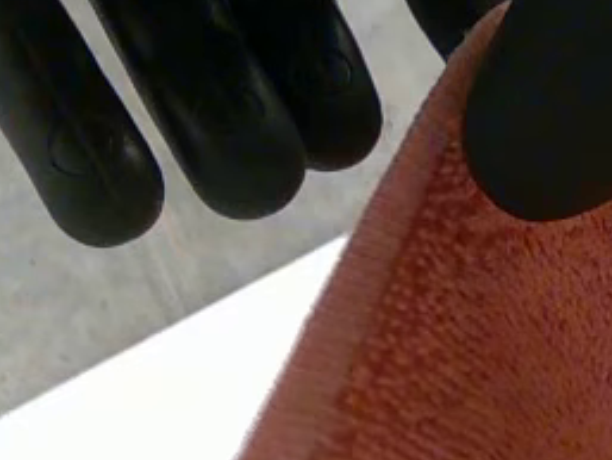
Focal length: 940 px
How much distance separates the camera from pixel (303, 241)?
74.6 centimeters
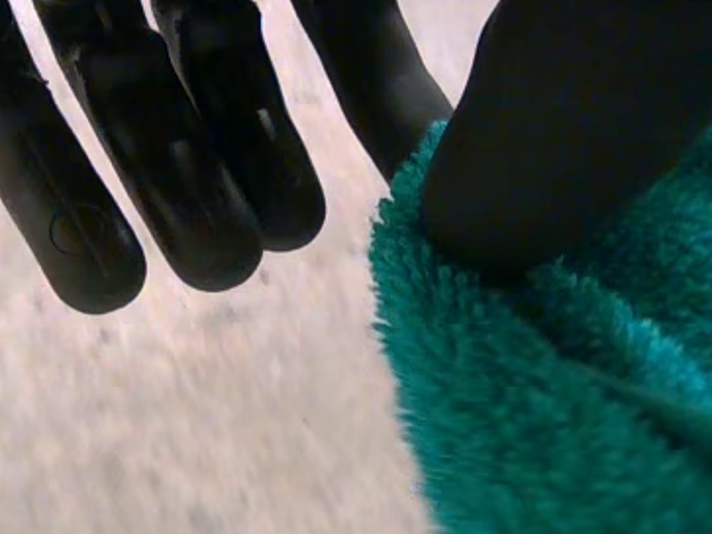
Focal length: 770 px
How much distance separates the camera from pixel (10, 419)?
58.0 centimeters
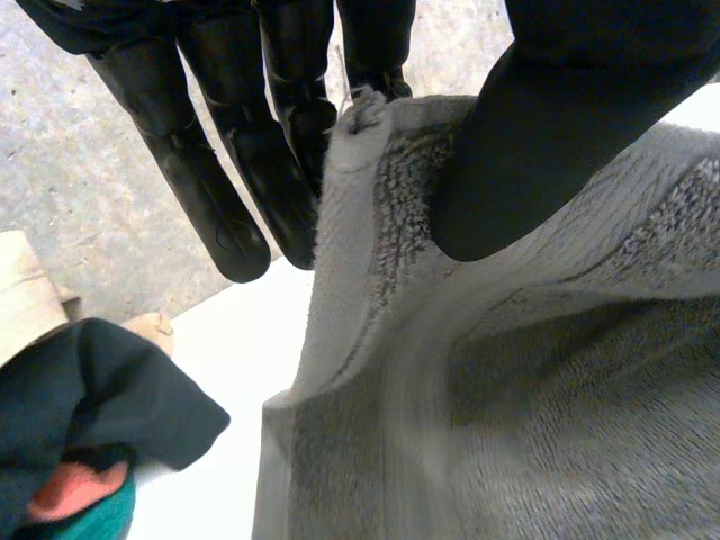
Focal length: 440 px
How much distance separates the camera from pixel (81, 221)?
53.7 centimeters
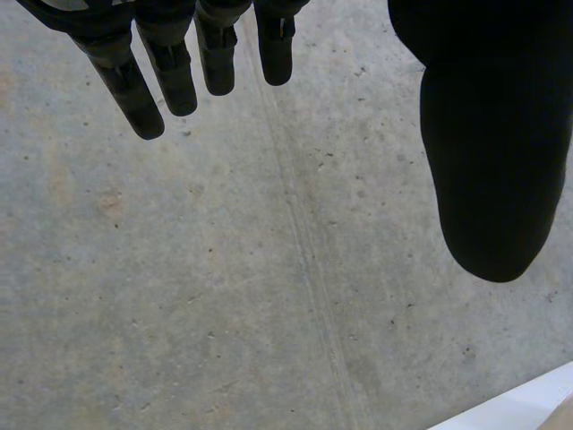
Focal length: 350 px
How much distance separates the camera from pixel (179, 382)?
43.0 centimeters
